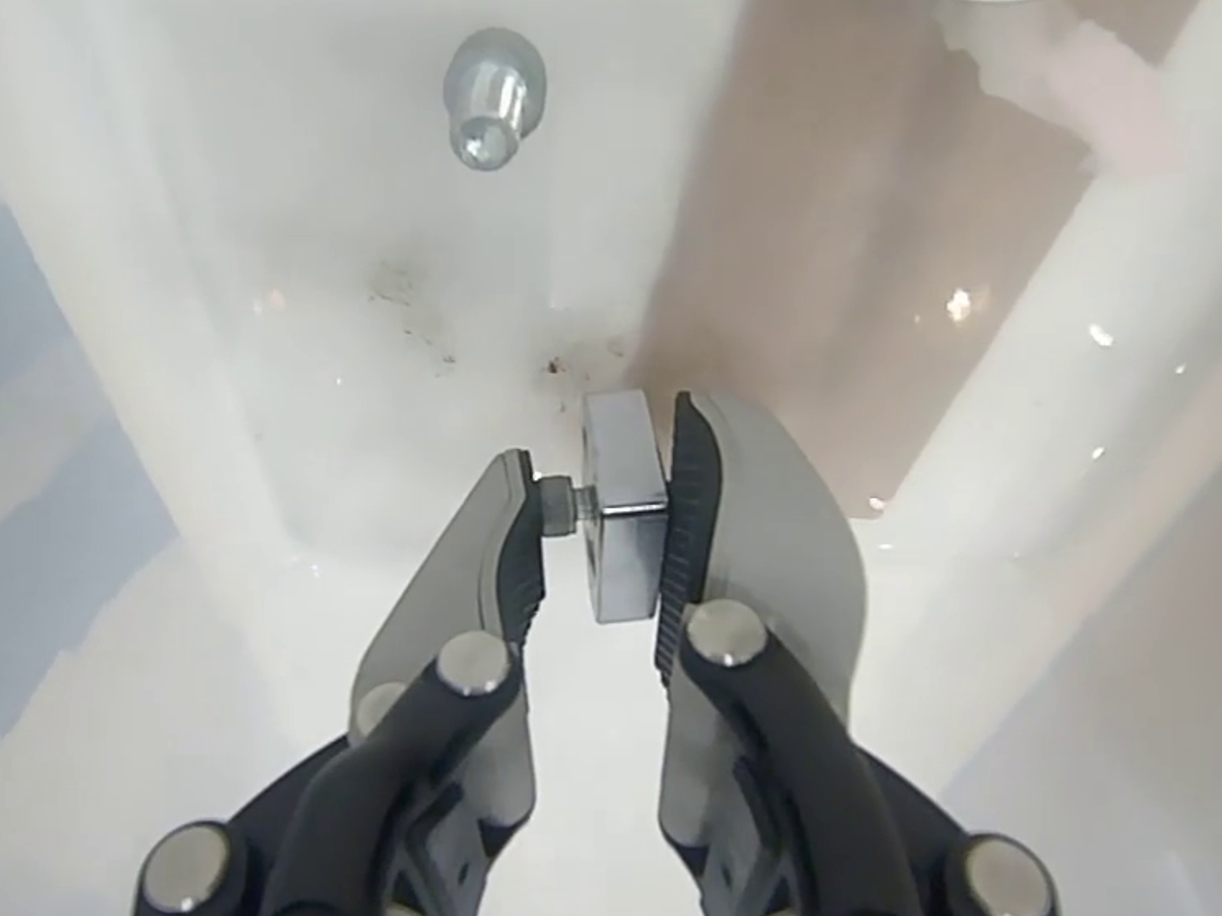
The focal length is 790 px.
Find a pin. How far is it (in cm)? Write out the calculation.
Pixel: (490, 92)
Edges: (443, 100), (545, 100)
Apparent size = 545 - 443 = 102 px
True size: about 1.3 cm
Depth = focal length * true size / apparent size = 790 * 1.3 / 102 = 10.1 cm
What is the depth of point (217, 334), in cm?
12.3
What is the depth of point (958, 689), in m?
0.238
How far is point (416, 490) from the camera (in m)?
0.155
